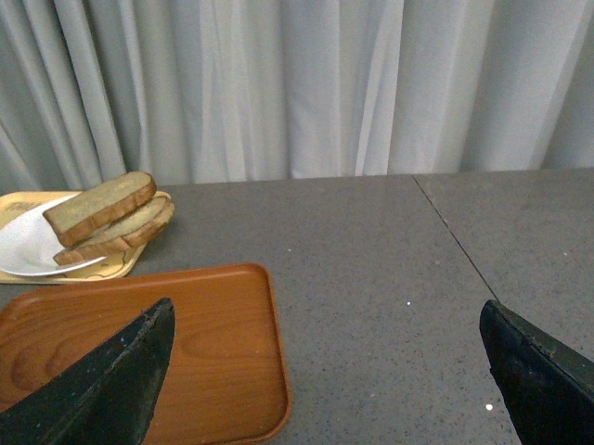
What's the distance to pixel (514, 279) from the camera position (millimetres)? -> 465 millimetres
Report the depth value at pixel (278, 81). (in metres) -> 0.610 metres
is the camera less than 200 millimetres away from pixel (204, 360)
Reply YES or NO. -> NO
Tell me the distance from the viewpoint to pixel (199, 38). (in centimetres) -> 54.2 centimetres
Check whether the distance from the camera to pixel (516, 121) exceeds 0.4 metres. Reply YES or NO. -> YES
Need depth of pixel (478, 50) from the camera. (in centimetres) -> 60.9 centimetres
